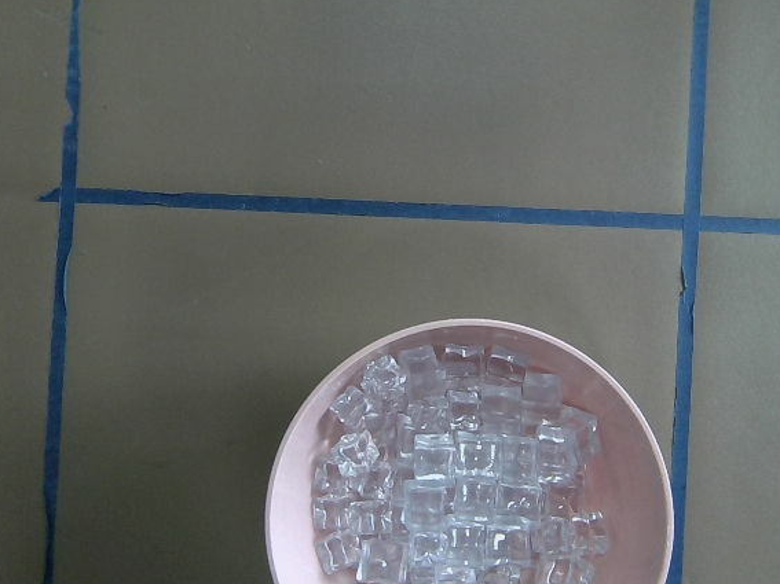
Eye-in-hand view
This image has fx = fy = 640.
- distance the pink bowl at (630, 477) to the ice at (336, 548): 16.7 cm
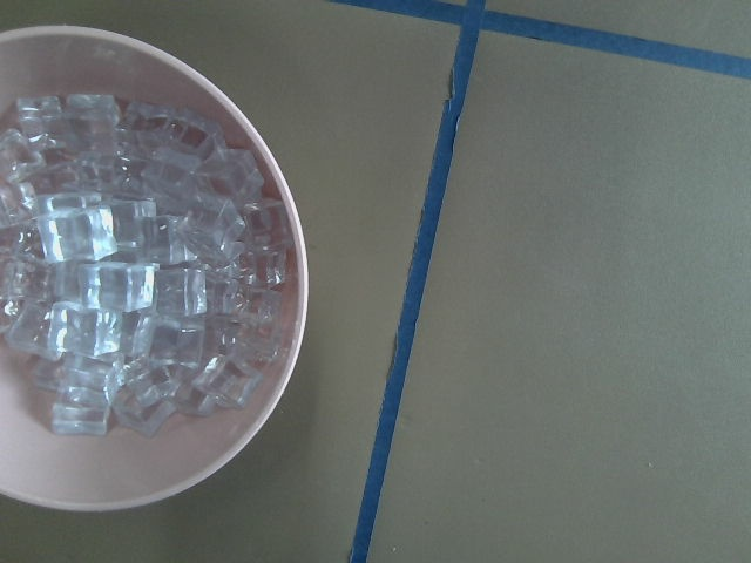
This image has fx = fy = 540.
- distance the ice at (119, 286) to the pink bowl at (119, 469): 8.8 cm
